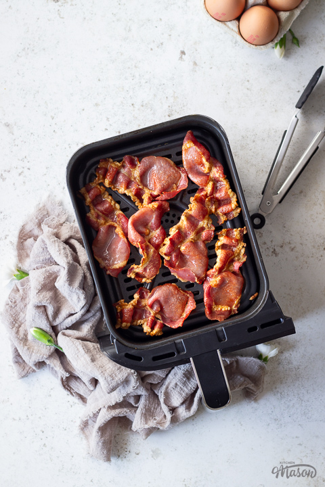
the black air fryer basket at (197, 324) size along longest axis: 321 millimetres
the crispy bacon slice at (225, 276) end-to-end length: 106 millimetres
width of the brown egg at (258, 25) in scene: 46 millimetres
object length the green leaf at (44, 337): 47 millimetres
